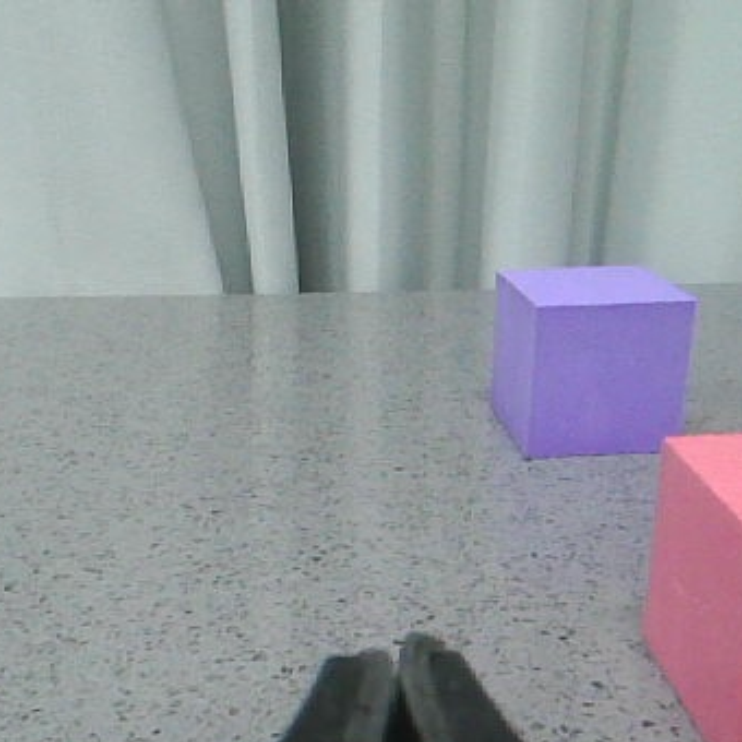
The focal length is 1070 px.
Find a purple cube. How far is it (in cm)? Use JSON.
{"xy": [594, 339], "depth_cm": 39.0}
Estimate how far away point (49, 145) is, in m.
0.594
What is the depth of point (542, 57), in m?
0.609
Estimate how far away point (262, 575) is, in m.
0.322
